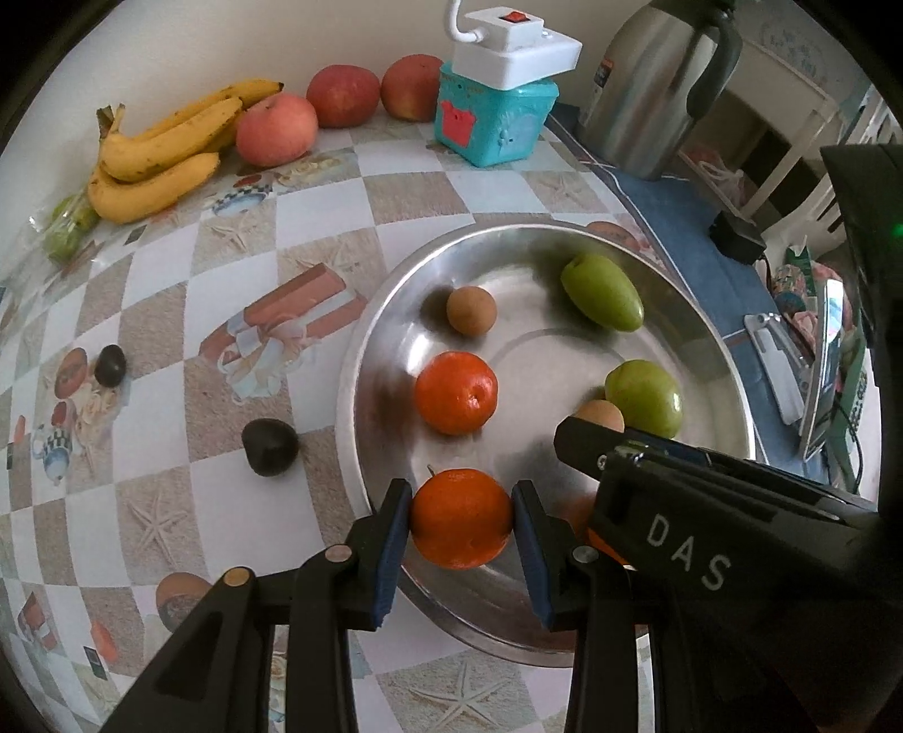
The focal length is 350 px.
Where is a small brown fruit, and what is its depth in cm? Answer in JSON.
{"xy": [470, 310], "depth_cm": 17.0}
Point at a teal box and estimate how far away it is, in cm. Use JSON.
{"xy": [494, 122], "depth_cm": 20.1}
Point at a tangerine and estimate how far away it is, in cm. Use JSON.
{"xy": [460, 518], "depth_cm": 10.4}
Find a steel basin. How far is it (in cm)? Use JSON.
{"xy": [727, 389], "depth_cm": 17.4}
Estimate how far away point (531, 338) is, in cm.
19.3
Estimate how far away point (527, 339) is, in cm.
19.3
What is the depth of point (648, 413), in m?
0.155
